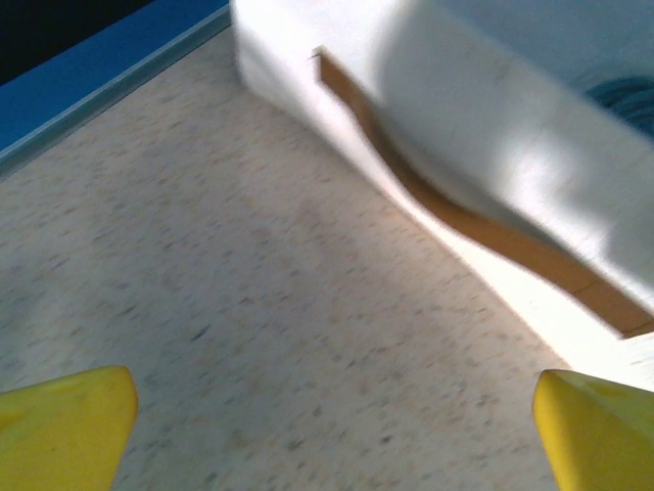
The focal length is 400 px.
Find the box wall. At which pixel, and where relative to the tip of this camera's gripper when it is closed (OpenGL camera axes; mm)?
(491,153), offset (56, 66, -45)

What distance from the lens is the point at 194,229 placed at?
0.639 ft

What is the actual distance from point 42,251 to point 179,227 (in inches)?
2.37

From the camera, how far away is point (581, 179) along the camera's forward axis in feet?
0.386

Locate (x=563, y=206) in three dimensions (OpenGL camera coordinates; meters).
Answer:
(0.076, 0.012, -0.127)

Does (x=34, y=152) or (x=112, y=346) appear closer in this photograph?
(x=112, y=346)

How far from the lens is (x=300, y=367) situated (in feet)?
0.540

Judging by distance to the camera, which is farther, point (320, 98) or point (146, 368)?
point (320, 98)

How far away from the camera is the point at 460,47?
0.128 meters

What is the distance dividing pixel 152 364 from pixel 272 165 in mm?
120

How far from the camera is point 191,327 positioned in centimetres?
16.8

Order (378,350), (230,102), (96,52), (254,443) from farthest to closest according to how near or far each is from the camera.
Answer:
(96,52) → (230,102) → (378,350) → (254,443)

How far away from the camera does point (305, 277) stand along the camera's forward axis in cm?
18.8

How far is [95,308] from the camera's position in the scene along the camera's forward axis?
6.60 inches

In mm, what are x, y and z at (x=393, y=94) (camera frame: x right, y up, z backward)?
(27, 61, -161)

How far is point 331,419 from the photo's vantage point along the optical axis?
6.11 inches

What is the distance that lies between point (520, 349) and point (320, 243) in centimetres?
10.6

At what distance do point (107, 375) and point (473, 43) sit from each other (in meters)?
0.136
